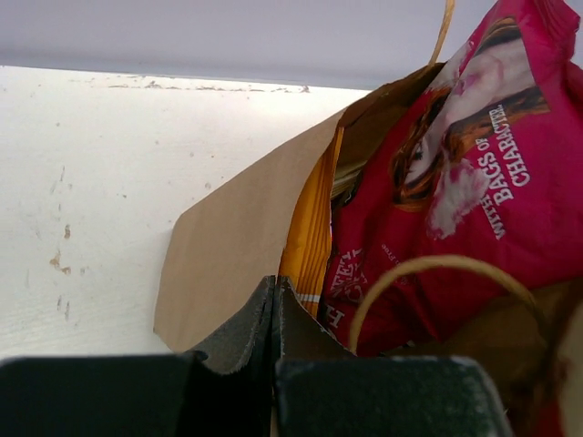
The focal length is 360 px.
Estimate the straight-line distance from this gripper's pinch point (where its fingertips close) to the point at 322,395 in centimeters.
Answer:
11.8

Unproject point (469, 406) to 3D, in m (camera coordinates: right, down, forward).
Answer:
(0.015, 0.016, 0.031)

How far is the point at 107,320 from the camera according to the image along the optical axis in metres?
0.361

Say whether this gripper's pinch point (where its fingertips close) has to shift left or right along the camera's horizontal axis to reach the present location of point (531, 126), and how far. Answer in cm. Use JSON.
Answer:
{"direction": "right", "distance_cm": 11.0}

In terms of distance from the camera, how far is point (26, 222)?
1.168ft

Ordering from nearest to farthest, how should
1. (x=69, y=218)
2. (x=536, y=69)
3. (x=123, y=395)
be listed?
(x=123, y=395)
(x=536, y=69)
(x=69, y=218)

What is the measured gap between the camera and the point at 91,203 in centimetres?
38.6

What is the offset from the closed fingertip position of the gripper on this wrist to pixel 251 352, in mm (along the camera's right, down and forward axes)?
(-1, 3, -73)

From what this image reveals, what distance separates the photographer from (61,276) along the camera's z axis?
14.00 inches

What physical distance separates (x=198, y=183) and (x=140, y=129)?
95 mm

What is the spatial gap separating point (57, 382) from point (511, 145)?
17.4cm

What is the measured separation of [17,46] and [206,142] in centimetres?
22.3

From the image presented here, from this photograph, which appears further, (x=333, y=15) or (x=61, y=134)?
(x=333, y=15)

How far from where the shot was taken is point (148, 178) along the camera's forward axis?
420 millimetres

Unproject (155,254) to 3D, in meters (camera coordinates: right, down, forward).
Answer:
(-0.160, 0.037, 0.399)

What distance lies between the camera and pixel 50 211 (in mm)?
368

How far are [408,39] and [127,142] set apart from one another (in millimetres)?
444

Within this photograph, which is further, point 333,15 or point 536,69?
point 333,15

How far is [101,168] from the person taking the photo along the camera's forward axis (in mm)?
401

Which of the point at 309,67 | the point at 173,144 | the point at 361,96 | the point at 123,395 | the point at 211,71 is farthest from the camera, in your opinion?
the point at 361,96

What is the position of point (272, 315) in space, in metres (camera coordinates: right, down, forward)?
(-0.007, 0.027, 0.101)

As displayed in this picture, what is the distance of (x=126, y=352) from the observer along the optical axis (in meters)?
0.360

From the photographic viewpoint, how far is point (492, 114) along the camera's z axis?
0.534 feet

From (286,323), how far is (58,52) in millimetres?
475

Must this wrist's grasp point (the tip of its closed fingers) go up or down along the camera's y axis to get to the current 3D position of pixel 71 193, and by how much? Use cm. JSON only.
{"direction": "up", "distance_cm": 5.5}

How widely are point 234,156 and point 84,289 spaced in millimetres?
238

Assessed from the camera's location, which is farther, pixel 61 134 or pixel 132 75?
pixel 132 75
